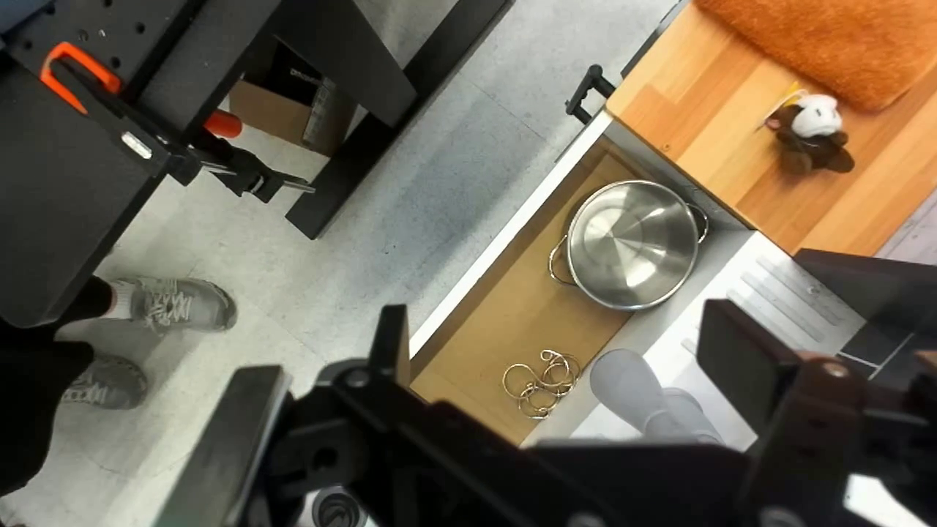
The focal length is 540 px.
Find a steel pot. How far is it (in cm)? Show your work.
Position in the image: (632, 238)
Endpoints: (599, 302), (660, 184)
Apparent span = √((660 - 599)² + (302 - 184)²) = 133 px
True span ≈ 12.4 cm
Distance from the camera = focal length × true span / apparent span = 540 × 12.4 / 133 = 50.3 cm
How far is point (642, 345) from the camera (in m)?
0.49
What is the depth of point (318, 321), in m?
1.06
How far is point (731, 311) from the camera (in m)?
0.15
